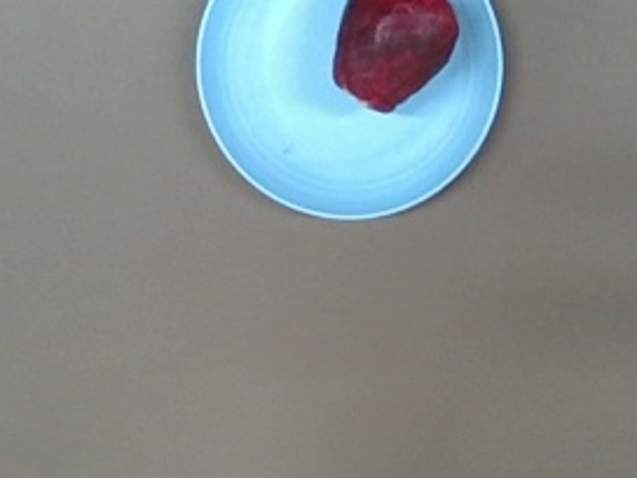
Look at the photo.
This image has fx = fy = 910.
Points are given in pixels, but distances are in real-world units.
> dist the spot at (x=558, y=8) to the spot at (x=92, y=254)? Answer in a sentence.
My estimate is 36.4 cm.
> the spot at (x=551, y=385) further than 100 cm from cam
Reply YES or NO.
NO
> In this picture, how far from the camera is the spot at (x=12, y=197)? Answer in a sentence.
It's roughly 65.0 cm from the lens.
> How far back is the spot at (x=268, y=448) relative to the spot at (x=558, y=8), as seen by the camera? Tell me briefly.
Estimated 9.0 cm.
